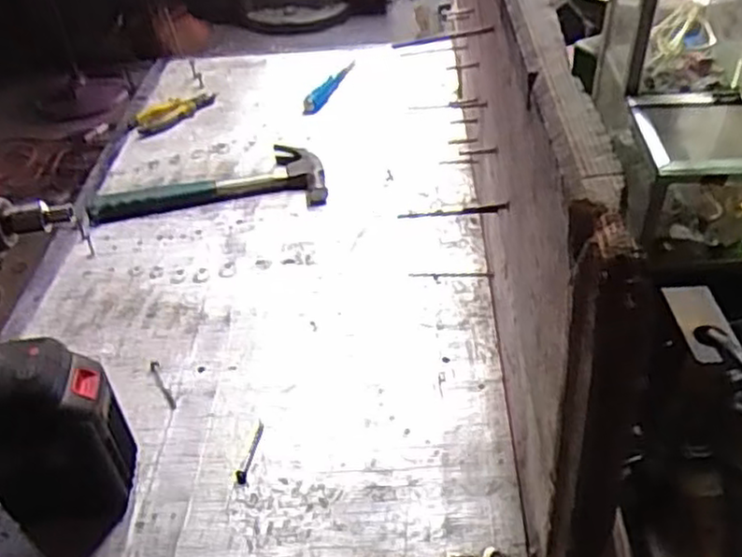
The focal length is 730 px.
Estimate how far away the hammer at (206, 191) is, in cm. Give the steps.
Opposite edges: (87, 205), (326, 184)
True span across the line of sight ≈ 33.8 cm
Apparent span = sqrt((326 - 87)^2 + (205 - 184)^2) = 240 px
Depth = focal length * true span / apparent span = 730 * 33.8 / 240 = 102.8 cm
